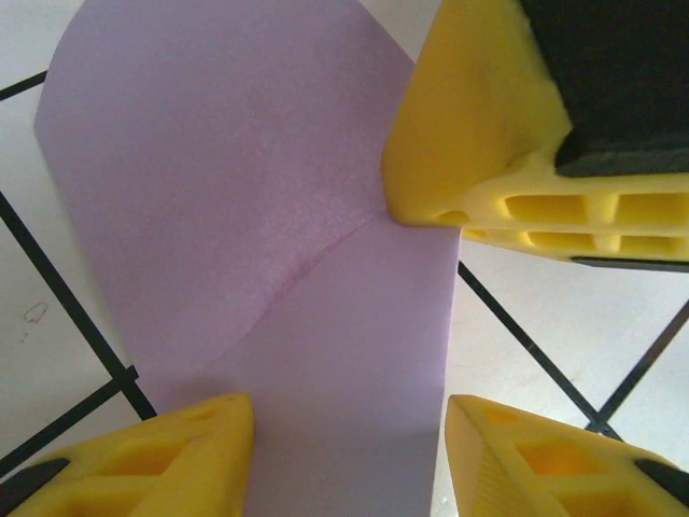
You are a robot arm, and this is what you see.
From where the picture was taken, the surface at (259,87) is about 14.7 cm away.
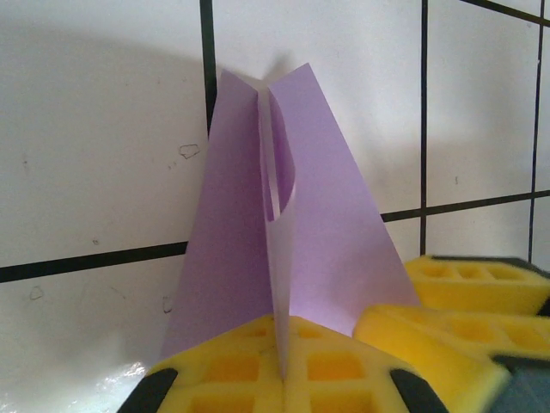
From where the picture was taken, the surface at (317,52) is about 12.4 cm away.
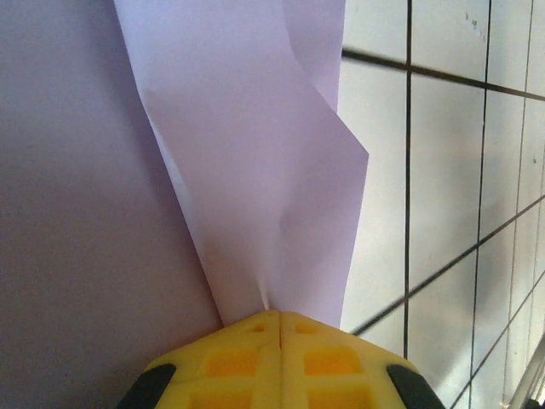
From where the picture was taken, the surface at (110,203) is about 6.4 cm away.
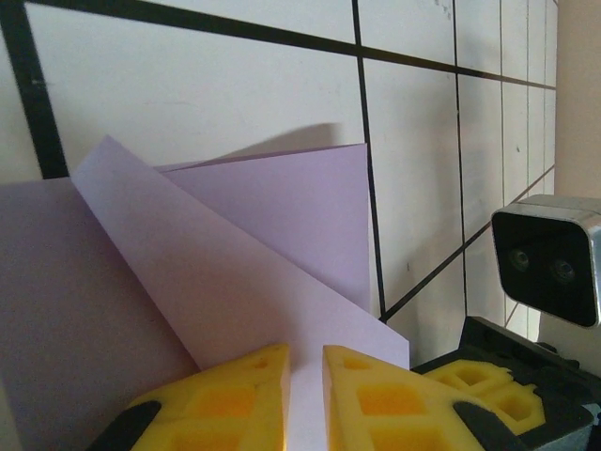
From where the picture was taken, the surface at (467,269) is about 22.9 cm away.
